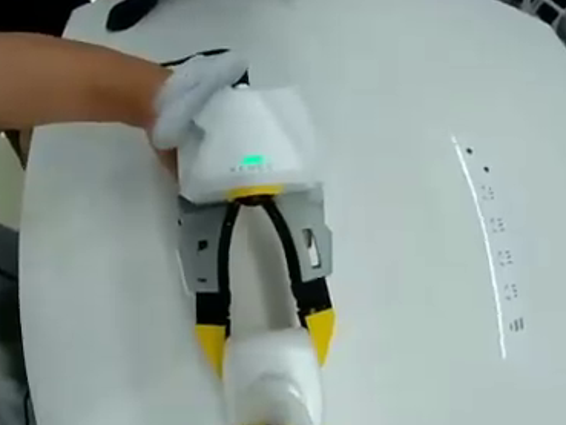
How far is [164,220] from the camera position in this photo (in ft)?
1.073

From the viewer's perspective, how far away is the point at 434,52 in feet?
1.494

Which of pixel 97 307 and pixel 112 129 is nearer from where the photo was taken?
pixel 97 307

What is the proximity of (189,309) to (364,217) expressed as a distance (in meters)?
0.208

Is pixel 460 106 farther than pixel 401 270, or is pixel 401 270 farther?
pixel 460 106

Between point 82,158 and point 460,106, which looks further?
point 460,106

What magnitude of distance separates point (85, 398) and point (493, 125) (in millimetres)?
656

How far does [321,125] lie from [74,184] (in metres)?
0.305

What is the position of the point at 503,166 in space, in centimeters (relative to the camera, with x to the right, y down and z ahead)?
(32.4, -8.4, 39.6)

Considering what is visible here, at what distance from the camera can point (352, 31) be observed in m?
0.447

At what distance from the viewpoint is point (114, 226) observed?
1.052 ft

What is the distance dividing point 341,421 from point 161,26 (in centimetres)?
58.4

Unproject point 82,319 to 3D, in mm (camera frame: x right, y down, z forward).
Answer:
(-215, 107, 283)

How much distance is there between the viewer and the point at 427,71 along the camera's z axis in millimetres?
436

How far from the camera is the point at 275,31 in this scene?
43.1 cm

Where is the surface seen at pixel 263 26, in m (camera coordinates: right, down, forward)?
(-0.023, -0.284, 0.433)

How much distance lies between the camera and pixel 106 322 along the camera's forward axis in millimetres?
286

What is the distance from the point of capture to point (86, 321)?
28.3 centimetres

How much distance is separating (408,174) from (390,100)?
0.111 metres

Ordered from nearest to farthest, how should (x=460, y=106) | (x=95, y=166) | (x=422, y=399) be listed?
(x=422, y=399) < (x=95, y=166) < (x=460, y=106)

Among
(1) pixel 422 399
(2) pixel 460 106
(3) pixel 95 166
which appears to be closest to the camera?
(1) pixel 422 399

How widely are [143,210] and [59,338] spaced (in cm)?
17.3

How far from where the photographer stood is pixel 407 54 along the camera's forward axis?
443mm
